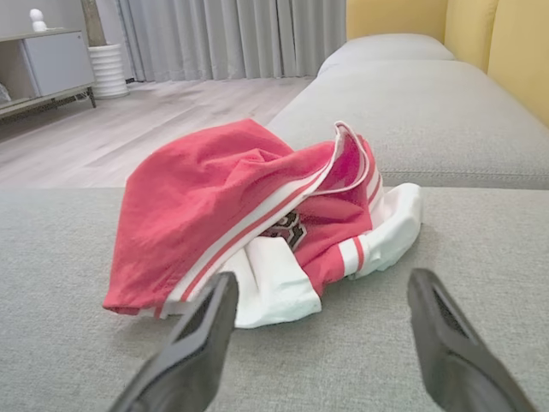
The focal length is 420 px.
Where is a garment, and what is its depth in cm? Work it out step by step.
Position in the image: (261, 210)
Opposite edges: (119, 219), (418, 228)
Size in the image = sqrt((418 - 119)^2 + (228 - 219)^2) = 299 px
True size ≈ 19.0 cm
Distance = focal length * true size / size in the image = 420 * 19.0 / 299 = 26.7 cm
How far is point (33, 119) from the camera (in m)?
2.619
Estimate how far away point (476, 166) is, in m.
0.588
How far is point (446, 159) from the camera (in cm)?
60.2
